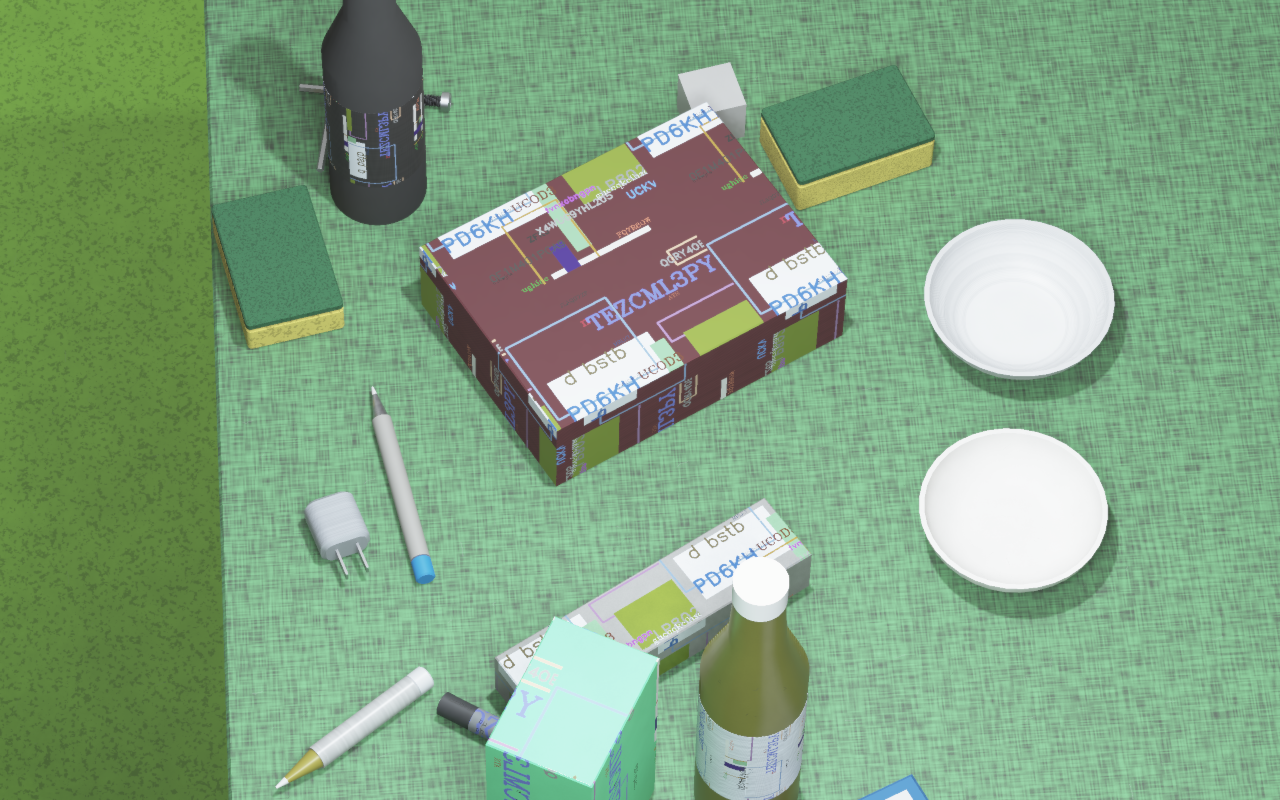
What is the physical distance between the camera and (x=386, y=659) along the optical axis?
2777 mm

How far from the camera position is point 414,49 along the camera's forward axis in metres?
2.835

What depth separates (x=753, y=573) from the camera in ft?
8.342

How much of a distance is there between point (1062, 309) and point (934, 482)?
161 millimetres

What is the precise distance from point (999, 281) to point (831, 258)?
0.402 ft

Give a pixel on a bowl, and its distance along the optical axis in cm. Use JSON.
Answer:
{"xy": [1019, 299], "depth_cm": 291.7}

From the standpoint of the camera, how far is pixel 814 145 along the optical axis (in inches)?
115.83

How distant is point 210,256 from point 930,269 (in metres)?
1.164

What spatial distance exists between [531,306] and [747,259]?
133 mm

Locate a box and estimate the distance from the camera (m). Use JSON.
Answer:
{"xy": [578, 722], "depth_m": 2.584}

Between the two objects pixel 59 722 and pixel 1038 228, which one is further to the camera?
pixel 59 722

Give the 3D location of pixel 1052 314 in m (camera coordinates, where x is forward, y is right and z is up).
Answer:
(2.911, 0.251, 0.052)

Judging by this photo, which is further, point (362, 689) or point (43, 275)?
point (43, 275)

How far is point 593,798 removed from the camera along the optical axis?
101.47 inches

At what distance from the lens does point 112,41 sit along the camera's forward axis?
4050mm

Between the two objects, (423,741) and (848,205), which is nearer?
(423,741)

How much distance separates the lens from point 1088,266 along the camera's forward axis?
9.532 feet

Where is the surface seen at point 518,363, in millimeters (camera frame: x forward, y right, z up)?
(2816, -71, 21)

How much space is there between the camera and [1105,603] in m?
2.805
